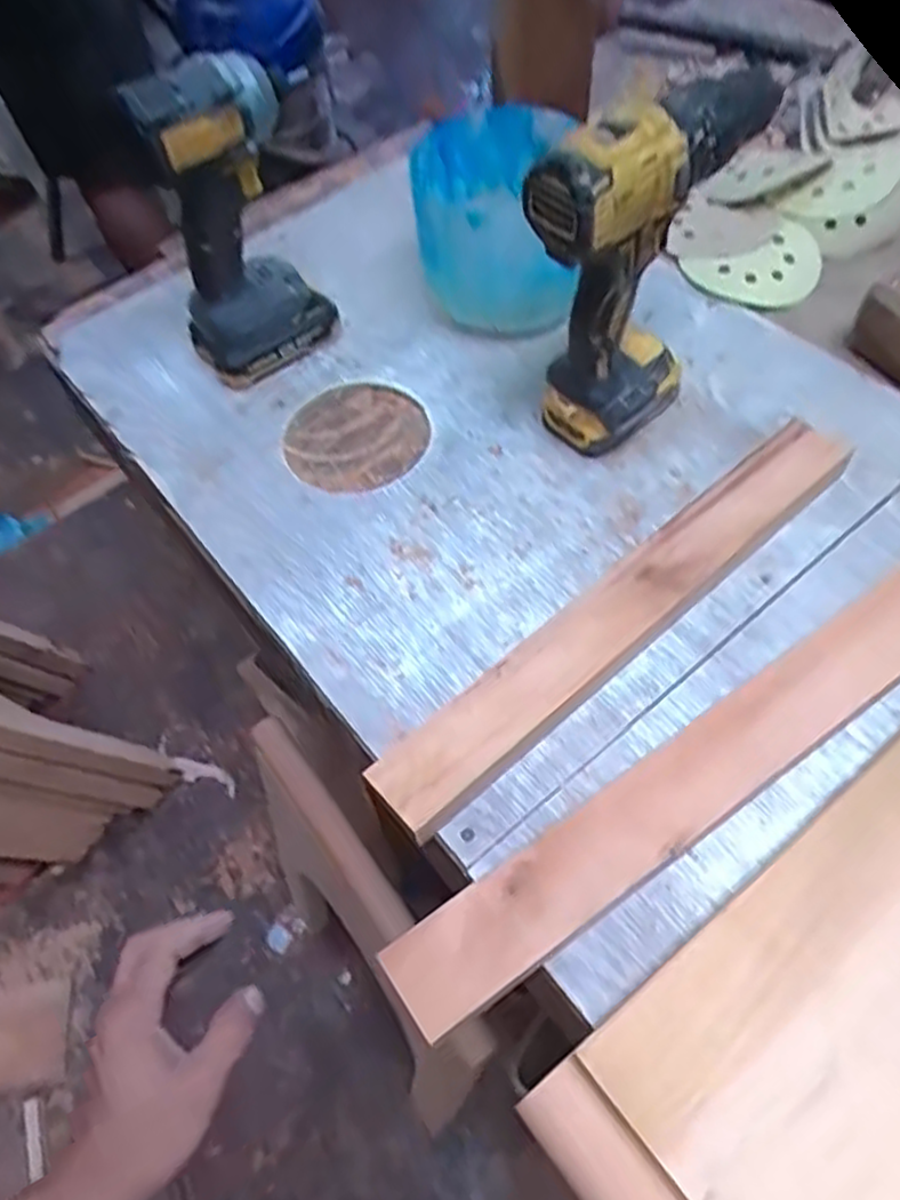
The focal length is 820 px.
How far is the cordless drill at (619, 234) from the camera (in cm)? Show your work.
Endpoints: (723, 73), (585, 455)
Physical span ≈ 27.4 cm
Span in the image = √((723 - 585)² + (455 - 73)²) = 406 px
Depth = focal length · physical span / span in the image = 820 · 27.4 / 406 = 55.3 cm
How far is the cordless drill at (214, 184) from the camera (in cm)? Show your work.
Endpoints: (190, 54), (285, 366)
Physical span ≈ 24.3 cm
Span in the image = √((285 - 190)² + (366 - 54)²) = 326 px
Depth = focal length · physical span / span in the image = 820 · 24.3 / 326 = 61.1 cm
